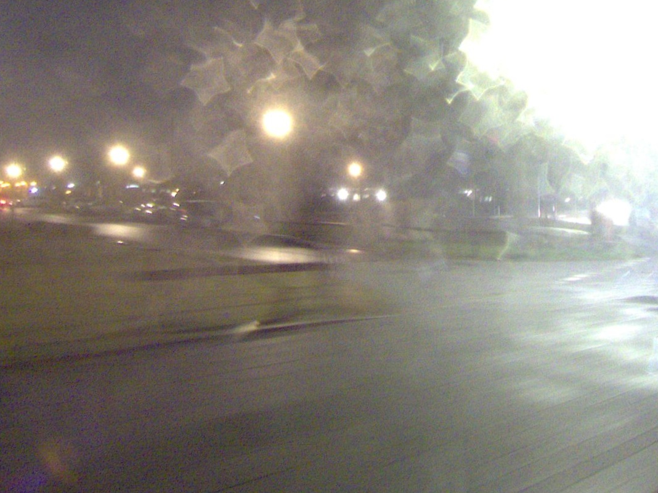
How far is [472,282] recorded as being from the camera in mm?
10384

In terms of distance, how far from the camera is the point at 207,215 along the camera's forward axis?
34.0 meters

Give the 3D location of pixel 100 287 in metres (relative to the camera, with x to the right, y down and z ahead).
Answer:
(-3.18, 0.54, 8.75)

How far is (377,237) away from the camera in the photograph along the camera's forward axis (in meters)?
22.2

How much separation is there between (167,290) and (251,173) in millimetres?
34689

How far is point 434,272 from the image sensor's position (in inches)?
466

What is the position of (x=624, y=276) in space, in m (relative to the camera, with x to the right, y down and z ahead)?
(5.50, 0.54, 11.19)

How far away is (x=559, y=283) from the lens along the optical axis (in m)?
10.6

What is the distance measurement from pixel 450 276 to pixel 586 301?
2.99m

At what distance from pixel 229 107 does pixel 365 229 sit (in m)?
30.1

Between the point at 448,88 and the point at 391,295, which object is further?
the point at 448,88

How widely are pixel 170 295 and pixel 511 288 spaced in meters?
5.24

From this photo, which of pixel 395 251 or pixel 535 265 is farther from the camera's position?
pixel 395 251

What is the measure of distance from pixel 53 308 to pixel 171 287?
1.94 metres

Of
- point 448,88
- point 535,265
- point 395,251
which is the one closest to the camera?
point 535,265

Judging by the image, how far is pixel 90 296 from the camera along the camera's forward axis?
7961 millimetres

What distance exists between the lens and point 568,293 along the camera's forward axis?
9.28m

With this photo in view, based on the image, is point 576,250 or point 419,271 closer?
point 419,271

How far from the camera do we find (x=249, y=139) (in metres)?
48.1

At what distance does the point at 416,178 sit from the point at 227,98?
1729 cm

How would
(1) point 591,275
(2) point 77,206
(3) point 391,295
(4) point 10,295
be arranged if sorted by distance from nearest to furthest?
(4) point 10,295 < (3) point 391,295 < (1) point 591,275 < (2) point 77,206

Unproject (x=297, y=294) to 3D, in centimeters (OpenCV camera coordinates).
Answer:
(-43, 62, 848)

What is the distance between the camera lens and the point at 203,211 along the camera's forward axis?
33777 millimetres
